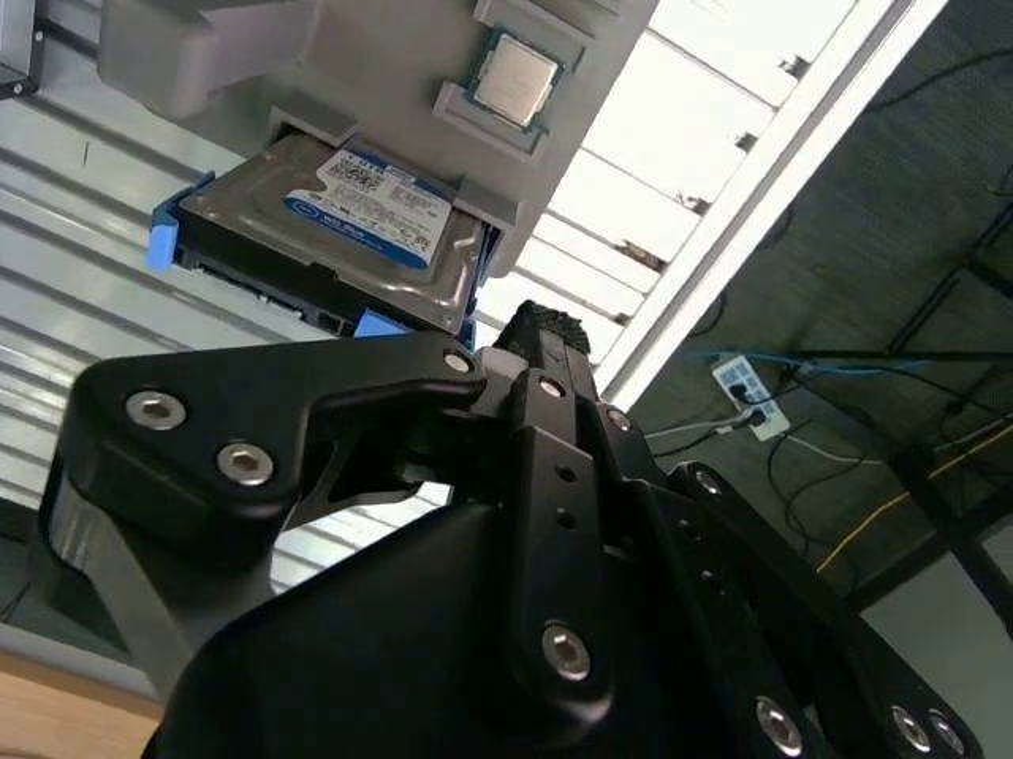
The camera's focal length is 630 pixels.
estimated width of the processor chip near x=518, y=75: 3.3 centimetres
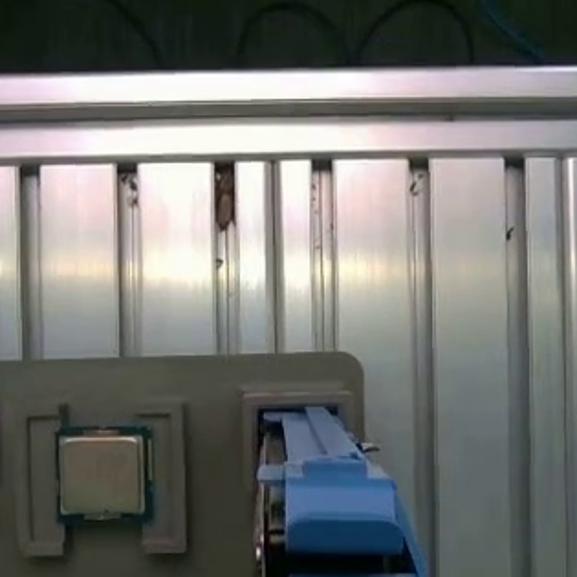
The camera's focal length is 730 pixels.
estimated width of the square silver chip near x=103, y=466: 3.3 centimetres
